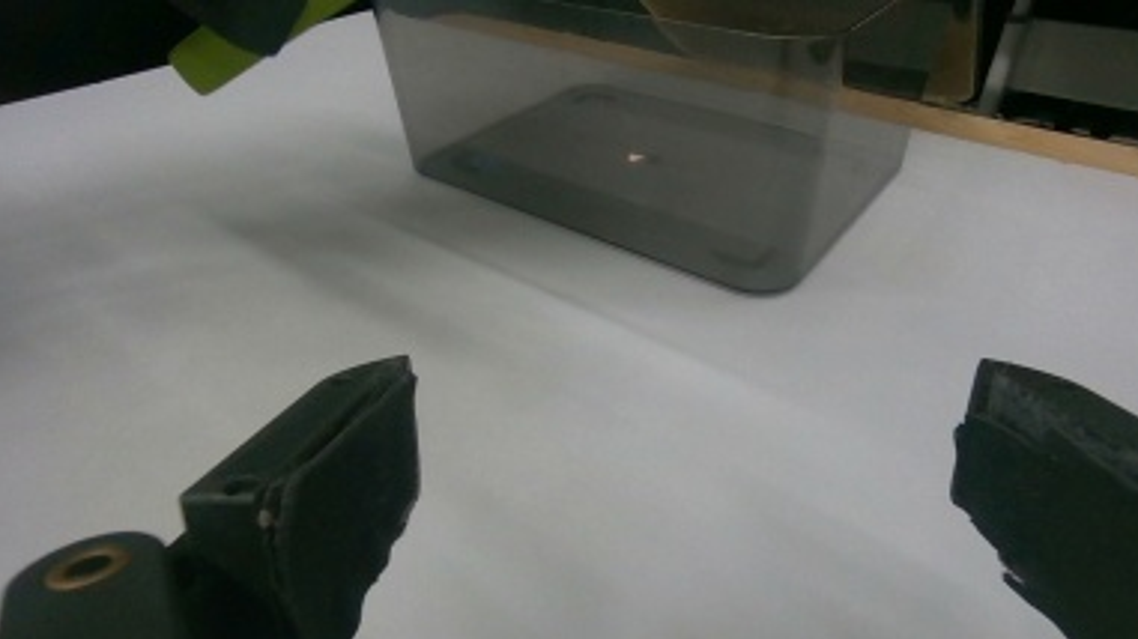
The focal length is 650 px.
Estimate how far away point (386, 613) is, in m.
0.165
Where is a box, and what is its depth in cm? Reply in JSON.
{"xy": [646, 126], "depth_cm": 24.4}
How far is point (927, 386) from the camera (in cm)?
22.1
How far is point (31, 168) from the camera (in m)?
0.374
